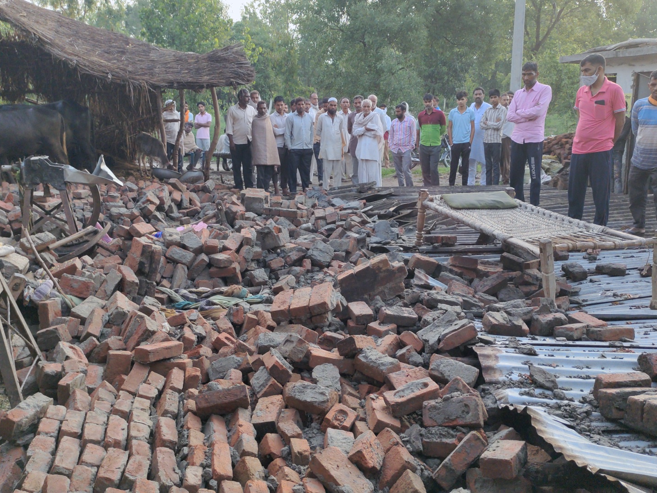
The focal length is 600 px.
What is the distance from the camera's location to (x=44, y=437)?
278 centimetres

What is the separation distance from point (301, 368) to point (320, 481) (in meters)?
1.01

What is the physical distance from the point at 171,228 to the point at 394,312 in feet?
13.7

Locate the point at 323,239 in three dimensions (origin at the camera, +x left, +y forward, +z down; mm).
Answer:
(55, 6879, -76)

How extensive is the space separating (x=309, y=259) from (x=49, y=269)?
2.38 metres

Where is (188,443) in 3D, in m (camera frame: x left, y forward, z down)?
(0.66, 2.85, 0.93)

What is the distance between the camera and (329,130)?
1102 centimetres

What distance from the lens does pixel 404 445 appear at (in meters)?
2.79

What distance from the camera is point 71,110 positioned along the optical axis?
1192 cm

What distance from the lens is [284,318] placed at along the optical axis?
13.5 feet

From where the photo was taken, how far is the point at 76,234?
5812 mm

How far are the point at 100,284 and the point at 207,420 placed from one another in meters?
2.29

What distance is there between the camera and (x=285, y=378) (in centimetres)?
327

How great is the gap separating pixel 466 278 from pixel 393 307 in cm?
142

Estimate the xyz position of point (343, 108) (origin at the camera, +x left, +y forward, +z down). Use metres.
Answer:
(-0.30, 12.25, -2.82)

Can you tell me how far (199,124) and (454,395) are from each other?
1329cm

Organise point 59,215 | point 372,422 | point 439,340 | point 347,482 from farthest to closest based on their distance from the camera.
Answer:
point 59,215 > point 439,340 > point 372,422 > point 347,482

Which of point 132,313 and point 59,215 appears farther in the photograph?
point 59,215

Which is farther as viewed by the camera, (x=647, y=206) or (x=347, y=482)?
(x=647, y=206)

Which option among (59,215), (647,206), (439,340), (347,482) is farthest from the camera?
(647,206)

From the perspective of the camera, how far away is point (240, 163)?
36.1ft

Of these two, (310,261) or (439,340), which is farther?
(310,261)

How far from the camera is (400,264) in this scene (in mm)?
4588
